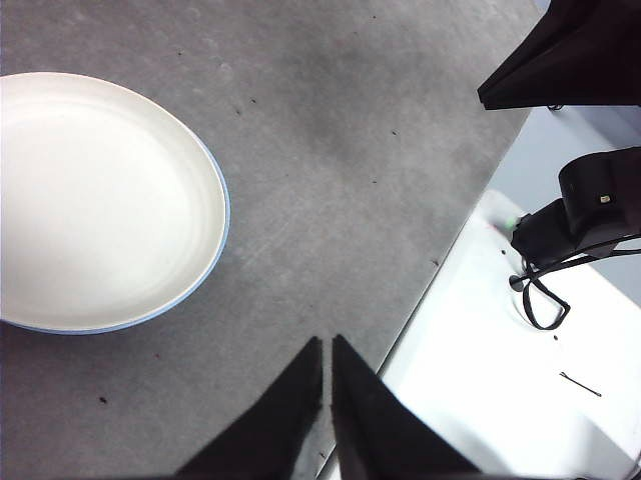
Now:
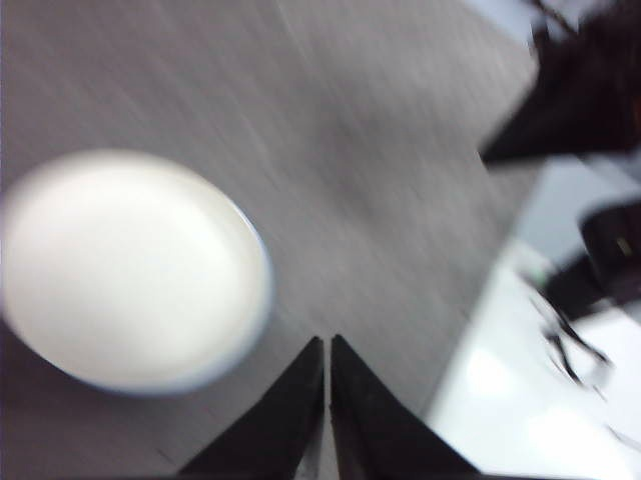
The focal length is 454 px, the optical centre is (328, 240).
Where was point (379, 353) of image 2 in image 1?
[344, 295]
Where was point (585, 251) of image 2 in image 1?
[560, 200]
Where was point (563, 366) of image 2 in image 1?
[526, 315]
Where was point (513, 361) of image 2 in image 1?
[478, 308]
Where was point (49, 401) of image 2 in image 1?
out of view
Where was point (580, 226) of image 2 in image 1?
[558, 174]
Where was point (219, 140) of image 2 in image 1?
[182, 61]
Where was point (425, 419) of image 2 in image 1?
[386, 361]
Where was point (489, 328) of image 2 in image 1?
[457, 274]
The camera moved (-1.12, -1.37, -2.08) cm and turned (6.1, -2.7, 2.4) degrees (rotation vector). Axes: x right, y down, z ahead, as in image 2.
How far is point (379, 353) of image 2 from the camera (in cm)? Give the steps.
Same point in image 1: (344, 295)
Lens distortion: small
Corrected for the turn = (344, 295) rotated by (-6.1, 2.7, -2.4) degrees = (369, 344)
Shift in x = 369 - 379 = -10 px
Pixels from centre = 369 - 328 = 41 px
Depth = (focal length * move right - pixels from centre * move ahead) / shift = (454 * (-1.12) - 41 * (-2.08)) / (-10) = (-508.48 - (-85.28)) / (-10) = -423.2 / (-10) = 42.3 cm
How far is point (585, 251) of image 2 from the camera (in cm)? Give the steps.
Same point in image 1: (560, 200)
Lens distortion: small
Corrected for the turn = (560, 200) rotated by (-6.1, 2.7, -2.4) degrees = (586, 238)
Shift in y = 238 - 251 = -13 px
Pixels from centre = 238 - 240 = -2 px
Depth = (focal length * move down - pixels from centre * move ahead) / shift = (454 * (-1.37) - (-2) * (-2.08)) / (-13) = (-621.98 - 4.16) / (-13) = -626.14 / (-13) = 48.2 cm
